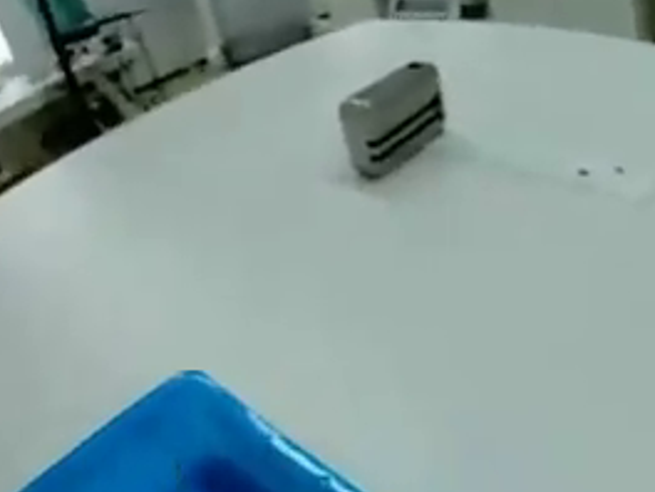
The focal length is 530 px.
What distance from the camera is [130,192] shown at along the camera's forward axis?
523 mm

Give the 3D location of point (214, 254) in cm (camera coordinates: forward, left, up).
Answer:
(37.5, 8.2, -0.6)

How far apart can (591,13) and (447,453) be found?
8.166 ft

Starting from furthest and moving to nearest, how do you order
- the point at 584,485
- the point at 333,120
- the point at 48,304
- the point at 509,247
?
the point at 333,120 > the point at 48,304 > the point at 509,247 > the point at 584,485

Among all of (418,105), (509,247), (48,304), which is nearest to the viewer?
(509,247)

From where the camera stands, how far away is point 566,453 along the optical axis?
193mm

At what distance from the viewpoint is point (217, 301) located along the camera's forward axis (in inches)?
12.84

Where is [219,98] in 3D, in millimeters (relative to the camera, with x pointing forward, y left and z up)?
(768, 157, 229)

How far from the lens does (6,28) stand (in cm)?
332.6

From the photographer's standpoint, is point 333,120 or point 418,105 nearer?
point 418,105

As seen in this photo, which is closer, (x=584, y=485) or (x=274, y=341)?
(x=584, y=485)

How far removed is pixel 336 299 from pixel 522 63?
53.3 centimetres

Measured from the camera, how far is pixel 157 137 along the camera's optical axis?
0.67 m

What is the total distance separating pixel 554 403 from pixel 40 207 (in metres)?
0.58

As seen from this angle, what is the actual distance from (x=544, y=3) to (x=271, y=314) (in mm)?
2480

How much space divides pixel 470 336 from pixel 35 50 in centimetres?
436.9

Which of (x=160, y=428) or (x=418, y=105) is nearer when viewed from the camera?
(x=160, y=428)

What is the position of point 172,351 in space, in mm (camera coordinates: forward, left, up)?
(293, 91, -61)

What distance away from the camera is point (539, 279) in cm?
28.8

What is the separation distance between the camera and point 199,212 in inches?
17.35

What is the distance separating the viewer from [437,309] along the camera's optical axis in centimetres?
28.3

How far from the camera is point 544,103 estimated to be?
0.52 m

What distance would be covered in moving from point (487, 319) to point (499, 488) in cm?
10.2
